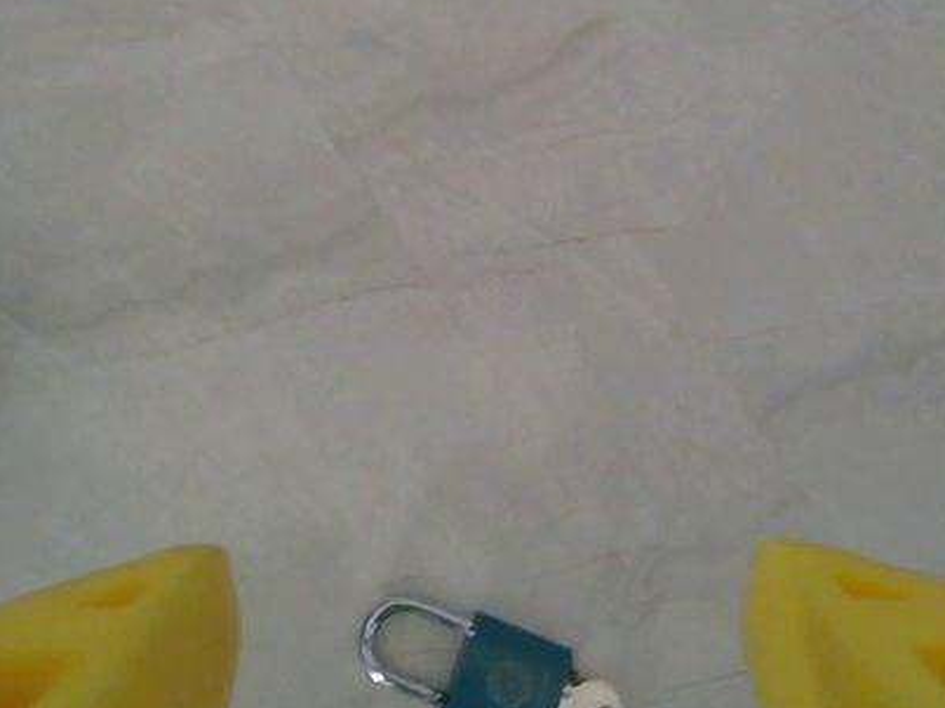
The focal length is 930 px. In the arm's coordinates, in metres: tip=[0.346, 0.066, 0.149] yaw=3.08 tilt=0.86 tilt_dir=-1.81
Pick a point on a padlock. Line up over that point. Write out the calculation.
Padlock: pixel (468, 666)
Where the gripper would land: (367, 606)
Offset right in the image ≈ 0.023 m
Offset up in the image ≈ -0.013 m
Image right, in the arm's axes = (cos(yaw), sin(yaw)) = (cos(3.08), sin(3.08)) = (-0.998, 0.062)
Image up, in the arm's axes = (-sin(yaw), cos(yaw)) = (-0.062, -0.998)
Move = offset right × image right + offset up × image up = 0.023 × (-0.998, 0.062) + (-0.013) × (-0.062, -0.998) = (-0.022, 0.014) m
Target = tip + move = (0.346, 0.066) + (-0.022, 0.014) = (0.324, 0.080) m
Distance to move = √((-0.022)² + 0.014²) = 0.026 m
Lined up to begin with (within 0.02 m)? 0.026 ≥ 0.02, so no
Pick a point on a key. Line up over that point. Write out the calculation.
Key: pixel (584, 706)
Where the gripper would land: (367, 606)
Offset right in the image ≈ 0.053 m
Offset up in the image ≈ -0.023 m
Image right, in the arm's axes = (cos(yaw), sin(yaw)) = (cos(3.08), sin(3.08)) = (-0.998, 0.062)
Image up, in the arm's axes = (-sin(yaw), cos(yaw)) = (-0.062, -0.998)
Move = offset right × image right + offset up × image up = 0.053 × (-0.998, 0.062) + (-0.023) × (-0.062, -0.998) = (-0.051, 0.026) m
Target = tip + move = (0.346, 0.066) + (-0.051, 0.026) = (0.295, 0.092) m
Distance to move = √((-0.051)² + 0.026²) = 0.057 m
Lined up to begin with (within 0.02 m)? 0.057 ≥ 0.02, so no
